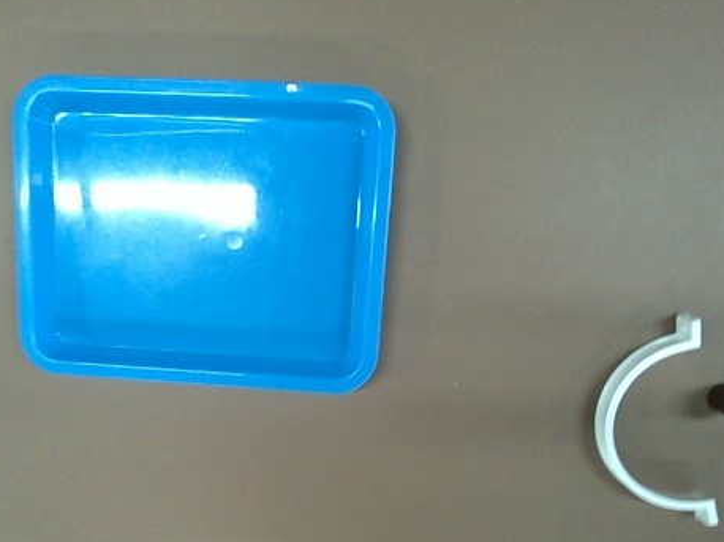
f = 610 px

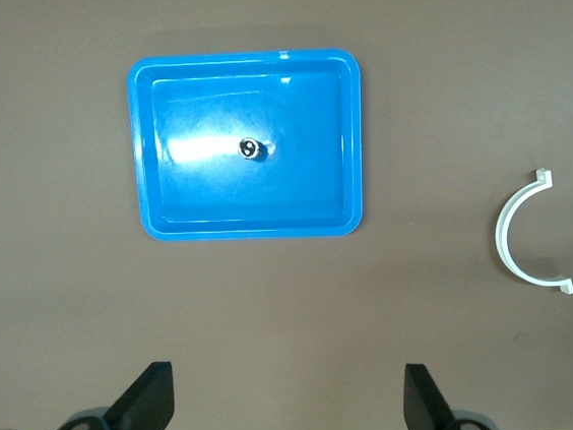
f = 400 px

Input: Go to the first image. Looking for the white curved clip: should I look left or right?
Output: right
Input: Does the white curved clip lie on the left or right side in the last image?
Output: right
